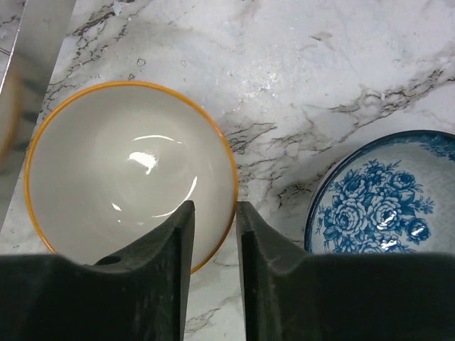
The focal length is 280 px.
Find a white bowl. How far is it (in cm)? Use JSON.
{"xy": [125, 150], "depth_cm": 18.4}
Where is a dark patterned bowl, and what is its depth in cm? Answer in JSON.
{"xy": [386, 200], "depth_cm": 19.7}
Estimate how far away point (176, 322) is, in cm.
9.6
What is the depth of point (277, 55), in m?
0.190
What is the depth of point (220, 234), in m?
0.171
